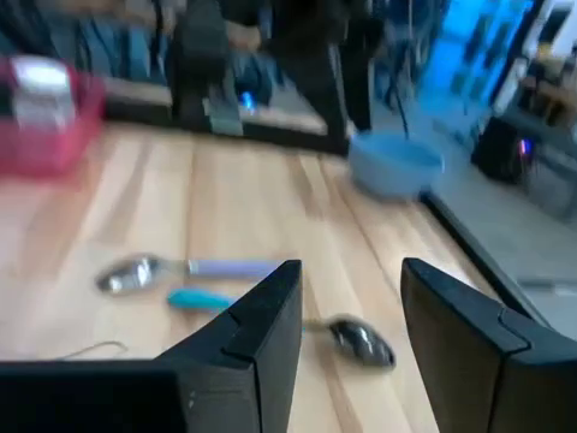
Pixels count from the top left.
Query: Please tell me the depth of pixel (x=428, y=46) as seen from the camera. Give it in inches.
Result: 184.0
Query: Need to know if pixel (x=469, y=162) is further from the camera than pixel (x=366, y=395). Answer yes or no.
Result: Yes.
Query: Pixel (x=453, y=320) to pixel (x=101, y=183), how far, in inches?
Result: 18.0
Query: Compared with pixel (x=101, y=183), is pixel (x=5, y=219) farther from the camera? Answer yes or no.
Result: No.
